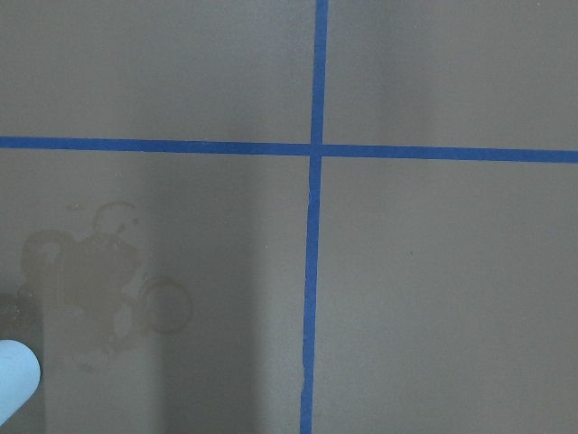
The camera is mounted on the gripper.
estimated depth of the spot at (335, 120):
0.347 m
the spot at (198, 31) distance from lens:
0.349 m
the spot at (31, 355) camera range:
0.355 m
